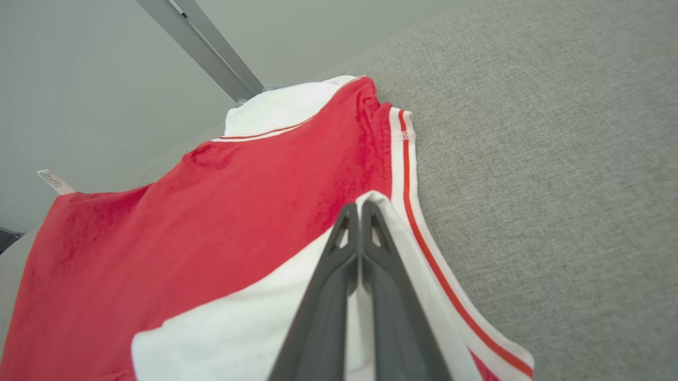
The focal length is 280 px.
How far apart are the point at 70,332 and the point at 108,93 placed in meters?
0.54

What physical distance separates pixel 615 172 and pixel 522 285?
0.07 meters

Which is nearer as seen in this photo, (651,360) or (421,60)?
(651,360)

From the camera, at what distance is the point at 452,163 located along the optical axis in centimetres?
16.6

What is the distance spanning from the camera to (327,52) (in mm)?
549

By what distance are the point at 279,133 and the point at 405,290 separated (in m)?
0.19

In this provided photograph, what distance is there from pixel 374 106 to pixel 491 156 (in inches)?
3.19

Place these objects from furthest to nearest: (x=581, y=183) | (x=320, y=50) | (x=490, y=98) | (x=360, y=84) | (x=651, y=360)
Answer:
(x=320, y=50) → (x=360, y=84) → (x=490, y=98) → (x=581, y=183) → (x=651, y=360)

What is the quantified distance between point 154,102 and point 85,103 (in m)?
0.14

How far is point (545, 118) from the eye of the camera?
15.7cm

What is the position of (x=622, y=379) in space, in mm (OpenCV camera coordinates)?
(102, 68, 93)

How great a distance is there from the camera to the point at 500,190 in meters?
0.15

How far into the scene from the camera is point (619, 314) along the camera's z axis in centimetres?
10.2

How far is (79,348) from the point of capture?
0.21 m

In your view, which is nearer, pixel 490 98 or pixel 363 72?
pixel 490 98

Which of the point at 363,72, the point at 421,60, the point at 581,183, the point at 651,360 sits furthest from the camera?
the point at 363,72

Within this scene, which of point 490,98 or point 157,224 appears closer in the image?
point 490,98

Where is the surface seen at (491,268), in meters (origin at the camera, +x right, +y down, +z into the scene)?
(0.071, 0.036, 0.129)

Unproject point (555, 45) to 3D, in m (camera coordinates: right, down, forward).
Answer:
(0.148, -0.099, 0.182)

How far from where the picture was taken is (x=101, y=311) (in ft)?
0.71

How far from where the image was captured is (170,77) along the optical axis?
22.18 inches

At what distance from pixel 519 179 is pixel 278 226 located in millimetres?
142

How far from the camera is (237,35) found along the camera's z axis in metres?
0.51
